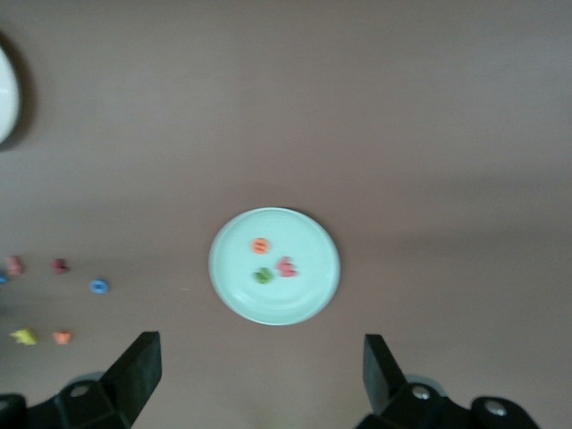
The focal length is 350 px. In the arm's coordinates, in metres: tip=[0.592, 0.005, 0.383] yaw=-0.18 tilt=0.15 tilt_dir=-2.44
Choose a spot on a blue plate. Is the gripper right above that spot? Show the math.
Blue plate: pixel (273, 261)
Going straight down, the gripper lands at: (301, 197)
Error right in the image ≈ -0.047 m
Error up in the image ≈ -0.104 m
Image right, in the arm's axes = (cos(yaw), sin(yaw)) = (cos(-0.18), sin(-0.18)) = (0.984, -0.179)
Image up, in the arm's axes = (-sin(yaw), cos(yaw)) = (0.179, 0.984)
Move = error right × image right + error up × image up = -0.047 × (0.984, -0.179) + (-0.104) × (0.179, 0.984) = (-0.065, -0.094) m
Target = tip + move = (0.592, 0.005) + (-0.065, -0.094) = (0.527, -0.089) m
Distance to move = √((-0.065)² + (-0.094)²) = 0.114 m
Lined up (within 0.02 m)? 0.114 ≥ 0.02, so no
